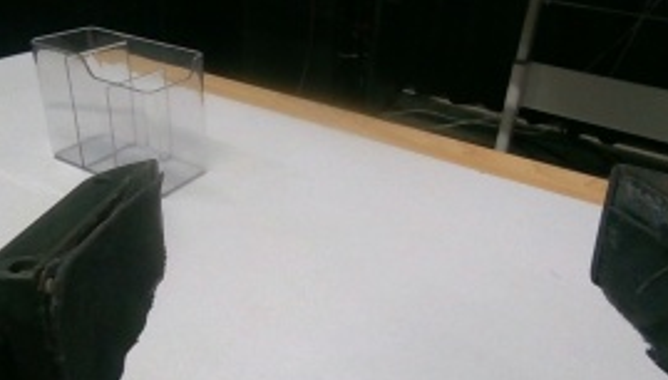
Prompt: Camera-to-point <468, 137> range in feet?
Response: About 6.8 feet.

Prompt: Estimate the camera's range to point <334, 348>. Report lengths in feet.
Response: About 1.0 feet.

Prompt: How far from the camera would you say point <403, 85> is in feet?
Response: About 7.6 feet.

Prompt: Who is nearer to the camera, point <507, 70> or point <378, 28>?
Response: Point <378, 28>.

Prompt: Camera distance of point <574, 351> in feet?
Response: About 1.0 feet.

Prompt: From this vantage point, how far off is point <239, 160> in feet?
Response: About 1.5 feet.

